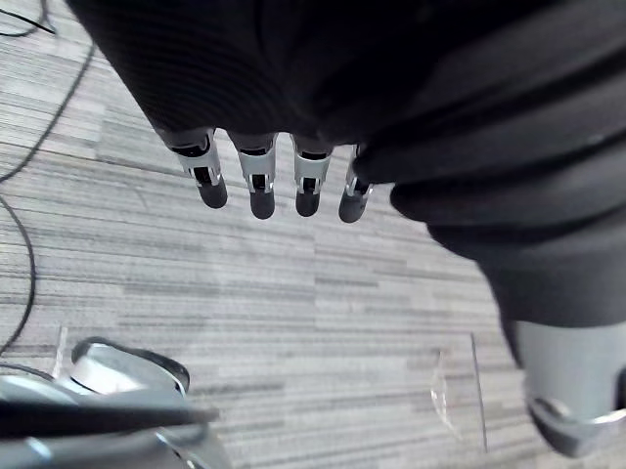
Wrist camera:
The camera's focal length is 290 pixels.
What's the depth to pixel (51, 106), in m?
Approx. 0.506 metres.
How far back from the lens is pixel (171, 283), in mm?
Approx. 533 millimetres.
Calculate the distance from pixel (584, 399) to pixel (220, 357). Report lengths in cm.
Approx. 53.1 centimetres.
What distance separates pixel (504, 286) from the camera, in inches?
Approx. 4.0 inches.
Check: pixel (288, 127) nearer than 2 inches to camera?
No.
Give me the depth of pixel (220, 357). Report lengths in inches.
Approx. 21.4 inches.
